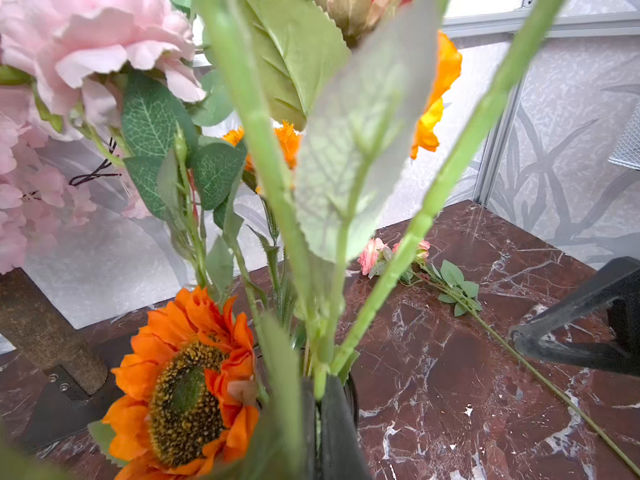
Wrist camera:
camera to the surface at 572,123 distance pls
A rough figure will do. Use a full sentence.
From the lens, the surface at 572,123 is about 56 centimeters away.
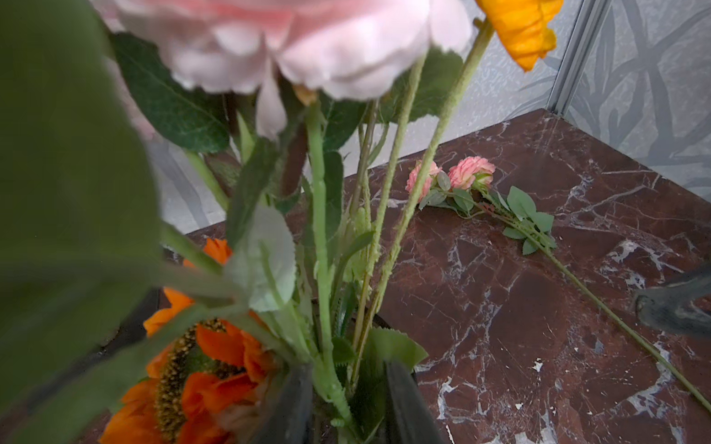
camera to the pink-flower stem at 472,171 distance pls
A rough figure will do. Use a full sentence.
From the lens, the pink-flower stem at 472,171 is about 50 centimeters away.
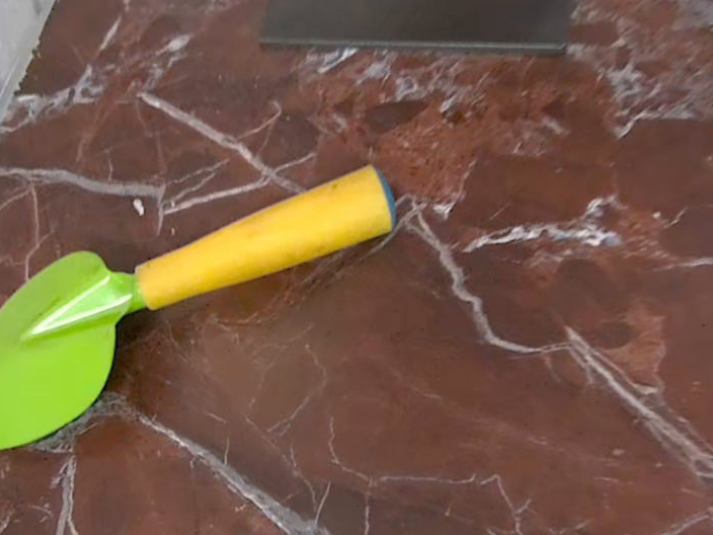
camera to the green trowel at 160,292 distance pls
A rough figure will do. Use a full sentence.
From the lens, the green trowel at 160,292 is about 26 centimeters away.
